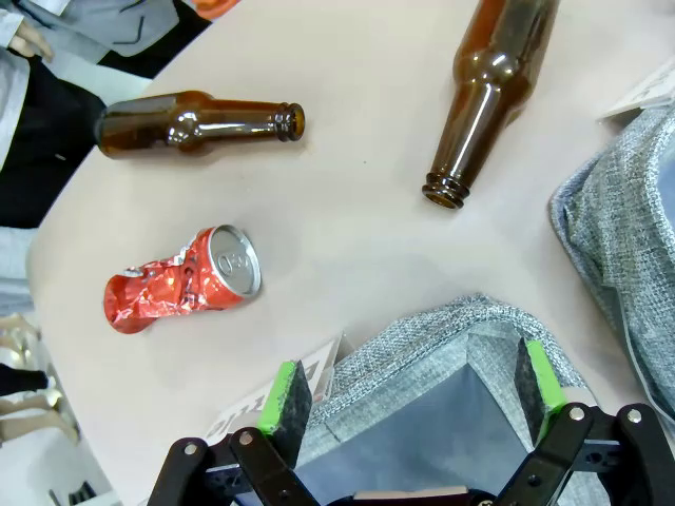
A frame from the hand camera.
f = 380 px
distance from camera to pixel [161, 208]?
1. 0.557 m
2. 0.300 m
2. 0.300 m
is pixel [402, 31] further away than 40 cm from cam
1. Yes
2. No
2. No
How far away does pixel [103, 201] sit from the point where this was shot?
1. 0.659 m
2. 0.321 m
2. 0.321 m
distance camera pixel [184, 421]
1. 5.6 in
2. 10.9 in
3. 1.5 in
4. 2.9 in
2. 10.9 in
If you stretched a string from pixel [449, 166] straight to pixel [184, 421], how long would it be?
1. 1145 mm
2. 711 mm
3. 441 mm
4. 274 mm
4. 274 mm
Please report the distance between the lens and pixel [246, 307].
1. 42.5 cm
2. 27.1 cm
2. 27.1 cm
